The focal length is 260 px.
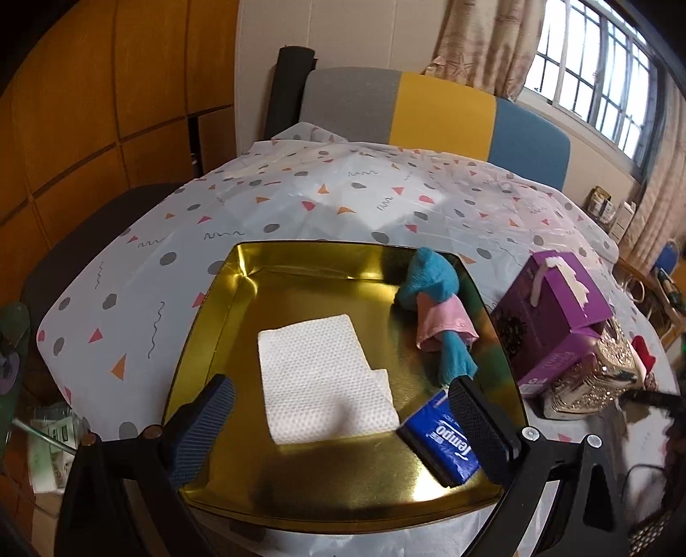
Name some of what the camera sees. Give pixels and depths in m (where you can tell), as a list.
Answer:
- purple tissue box [557, 309]: 0.168 m
- gold tray [214, 338]: 0.243 m
- colourful bench [428, 107]: 0.744 m
- folded white cloth [322, 377]: 0.224 m
- blue tissue pack [441, 436]: 0.170 m
- gold lid [596, 381]

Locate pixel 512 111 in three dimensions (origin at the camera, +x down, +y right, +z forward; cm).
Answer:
(-72.6, 66.3, 65.2)

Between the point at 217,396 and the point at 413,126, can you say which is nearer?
the point at 217,396

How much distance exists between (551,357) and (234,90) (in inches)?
64.97

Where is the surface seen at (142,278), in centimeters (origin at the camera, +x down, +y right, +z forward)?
(-3.2, -30.0, 31.5)

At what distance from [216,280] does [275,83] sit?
1.148 metres

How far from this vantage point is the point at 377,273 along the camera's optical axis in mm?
329

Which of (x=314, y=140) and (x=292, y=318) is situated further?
(x=314, y=140)

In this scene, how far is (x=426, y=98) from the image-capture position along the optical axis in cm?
72.8

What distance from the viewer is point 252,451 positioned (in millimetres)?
179

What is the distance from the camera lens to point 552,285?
0.181m

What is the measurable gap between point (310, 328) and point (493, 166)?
2.992 feet

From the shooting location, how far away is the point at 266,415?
0.611 feet

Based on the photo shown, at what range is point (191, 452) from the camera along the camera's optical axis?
65 millimetres

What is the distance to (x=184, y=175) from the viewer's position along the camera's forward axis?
951 millimetres

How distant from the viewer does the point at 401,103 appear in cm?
76.4

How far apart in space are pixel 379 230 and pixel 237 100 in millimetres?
1342

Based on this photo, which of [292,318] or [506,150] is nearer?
[292,318]
